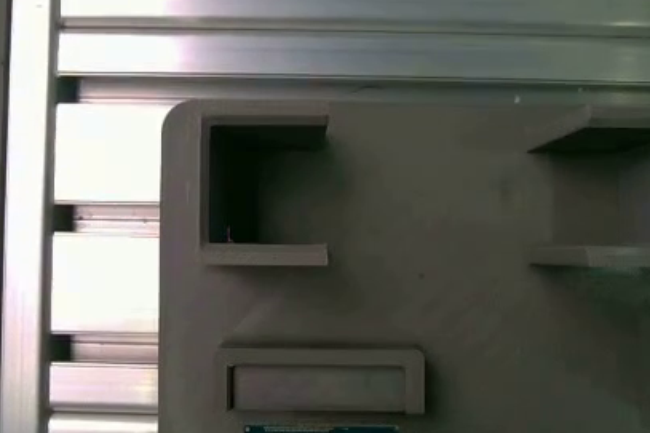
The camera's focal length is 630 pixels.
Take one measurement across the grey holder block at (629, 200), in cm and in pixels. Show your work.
True size: about 3.7 cm
Edge pixels: (629, 109), (629, 266)
Size in pixels = 266 - 109 = 157 px
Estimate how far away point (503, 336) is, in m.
0.184
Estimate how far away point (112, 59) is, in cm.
19.6
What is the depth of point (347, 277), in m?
0.185
